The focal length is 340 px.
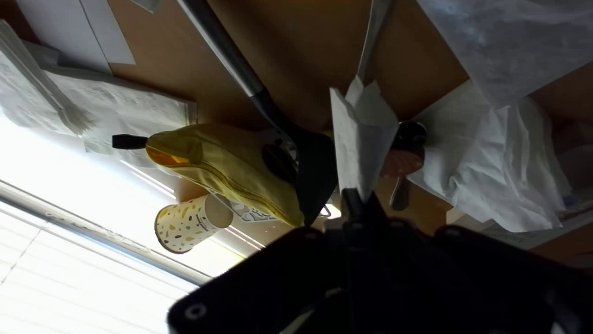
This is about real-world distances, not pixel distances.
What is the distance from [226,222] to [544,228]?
394 mm

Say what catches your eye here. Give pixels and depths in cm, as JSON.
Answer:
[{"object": "black spatula", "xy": [318, 171], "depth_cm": 34.3}, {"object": "paper towel", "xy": [361, 134], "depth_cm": 15.1}]

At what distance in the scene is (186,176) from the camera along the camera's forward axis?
39.1cm

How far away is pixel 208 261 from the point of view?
75.6 cm

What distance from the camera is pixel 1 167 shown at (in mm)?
611

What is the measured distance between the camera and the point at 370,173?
6.03 inches

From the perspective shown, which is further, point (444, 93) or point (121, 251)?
point (121, 251)

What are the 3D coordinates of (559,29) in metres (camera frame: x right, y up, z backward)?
(0.182, 0.097, -0.237)

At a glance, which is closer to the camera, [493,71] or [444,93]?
[493,71]

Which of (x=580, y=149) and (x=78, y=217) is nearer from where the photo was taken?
(x=580, y=149)

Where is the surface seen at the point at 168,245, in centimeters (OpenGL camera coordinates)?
(-19.6, -11.5, -51.4)

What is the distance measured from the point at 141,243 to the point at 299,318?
2.254 ft

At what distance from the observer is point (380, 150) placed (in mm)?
151

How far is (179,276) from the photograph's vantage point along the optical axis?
0.782 meters

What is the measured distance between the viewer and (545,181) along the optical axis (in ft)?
0.946

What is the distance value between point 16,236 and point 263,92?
0.607m

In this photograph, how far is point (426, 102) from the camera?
344 millimetres

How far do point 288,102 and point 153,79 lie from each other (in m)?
0.171
